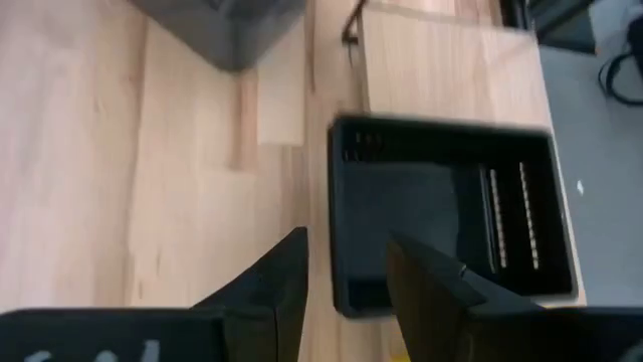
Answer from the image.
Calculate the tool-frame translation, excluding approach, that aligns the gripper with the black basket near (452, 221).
4.3 inches to the right; 3.2 inches down
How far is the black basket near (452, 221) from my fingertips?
Around 8.5 inches
